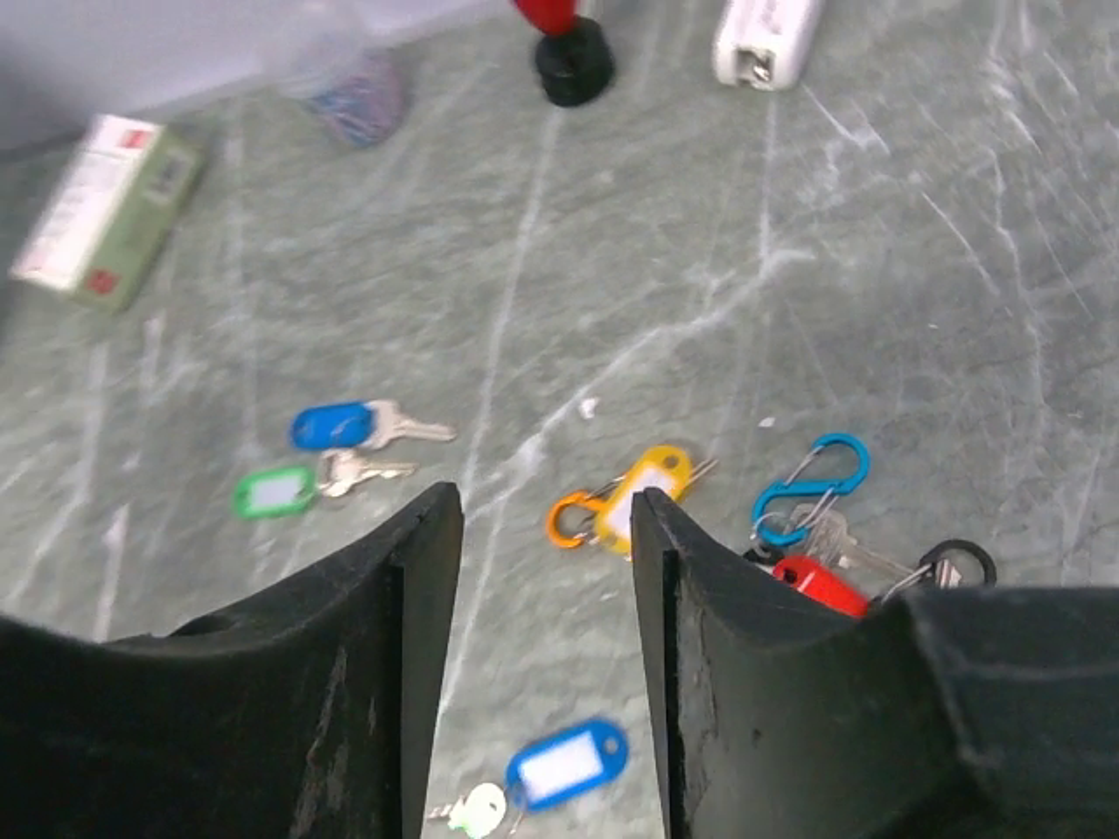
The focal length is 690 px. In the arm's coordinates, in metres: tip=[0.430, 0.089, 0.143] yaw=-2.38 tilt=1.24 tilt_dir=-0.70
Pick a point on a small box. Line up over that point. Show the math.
Small box: at (130, 175)
Where the gripper would land: (669, 568)
Offset right in the image ≈ -0.295 m
Offset up in the image ≈ 0.227 m
Image right, in the arm's axes = (cos(yaw), sin(yaw)) = (cos(-2.38), sin(-2.38)) = (-0.724, -0.690)
Image up, in the arm's axes = (-sin(yaw), cos(yaw)) = (0.690, -0.724)
Move = offset right × image right + offset up × image up = -0.295 × (-0.724, -0.690) + 0.227 × (0.690, -0.724) = (0.370, 0.039) m
Goal = tip + move = (0.430, 0.089) + (0.370, 0.039) = (0.800, 0.128) m
Distance to move = √(0.370² + 0.039²) = 0.372 m
Lined up to begin with (within 0.02 m)? 0.372 ≥ 0.02, so no
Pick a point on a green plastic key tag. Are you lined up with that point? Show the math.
Green plastic key tag: at (270, 493)
Where the gripper would land: (669, 568)
Offset right in the image ≈ -0.194 m
Offset up in the image ≈ 0.041 m
Image right, in the arm's axes = (cos(yaw), sin(yaw)) = (cos(-2.38), sin(-2.38)) = (-0.724, -0.690)
Image up, in the arm's axes = (-sin(yaw), cos(yaw)) = (0.690, -0.724)
Move = offset right × image right + offset up × image up = -0.194 × (-0.724, -0.690) + 0.041 × (0.690, -0.724) = (0.169, 0.104) m
Goal = tip + move = (0.430, 0.089) + (0.169, 0.104) = (0.599, 0.193) m
Distance to move = √(0.169² + 0.104²) = 0.198 m
Lined up (within 0.02 m)? 0.198 ≥ 0.02, so no
